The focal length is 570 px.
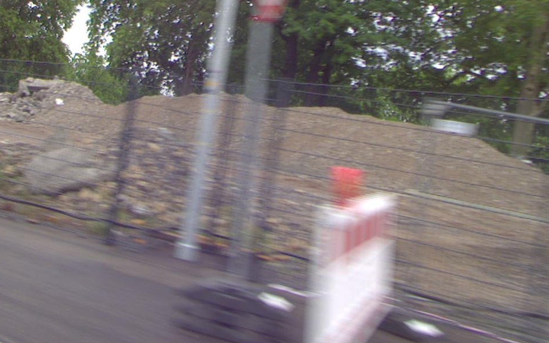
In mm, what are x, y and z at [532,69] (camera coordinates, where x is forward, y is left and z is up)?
(27286, -11315, 4474)

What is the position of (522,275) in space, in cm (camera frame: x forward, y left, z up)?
(912, -354, -144)

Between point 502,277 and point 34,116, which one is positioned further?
point 34,116

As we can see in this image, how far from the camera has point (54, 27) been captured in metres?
64.0

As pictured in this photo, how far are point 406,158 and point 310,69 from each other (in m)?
17.0

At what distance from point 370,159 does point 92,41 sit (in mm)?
33886

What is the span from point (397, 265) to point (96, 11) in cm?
4531

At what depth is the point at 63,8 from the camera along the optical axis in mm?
61757

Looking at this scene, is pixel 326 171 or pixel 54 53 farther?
pixel 54 53

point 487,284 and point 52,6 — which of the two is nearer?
point 487,284

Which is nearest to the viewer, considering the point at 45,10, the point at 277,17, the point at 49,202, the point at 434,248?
the point at 277,17

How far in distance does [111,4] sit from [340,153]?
35.8m

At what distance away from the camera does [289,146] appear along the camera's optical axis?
23223 mm

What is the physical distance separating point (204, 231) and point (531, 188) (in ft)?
52.2

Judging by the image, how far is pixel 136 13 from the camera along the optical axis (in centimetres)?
4528

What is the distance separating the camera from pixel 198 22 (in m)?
42.7

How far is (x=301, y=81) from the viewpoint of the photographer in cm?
3789

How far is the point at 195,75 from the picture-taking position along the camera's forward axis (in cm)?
4785

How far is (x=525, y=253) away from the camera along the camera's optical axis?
31.8 ft

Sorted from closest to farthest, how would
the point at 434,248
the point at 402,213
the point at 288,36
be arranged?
the point at 434,248, the point at 402,213, the point at 288,36

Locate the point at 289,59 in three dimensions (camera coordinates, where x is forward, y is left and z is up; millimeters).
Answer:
(34456, -835, 6469)

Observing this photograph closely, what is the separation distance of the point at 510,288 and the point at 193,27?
1493 inches

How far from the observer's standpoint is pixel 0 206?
7949mm
